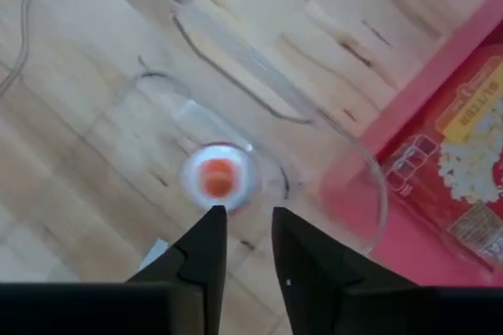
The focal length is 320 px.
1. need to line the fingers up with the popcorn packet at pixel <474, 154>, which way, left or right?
right
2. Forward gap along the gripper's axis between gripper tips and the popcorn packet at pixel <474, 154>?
10.1 cm
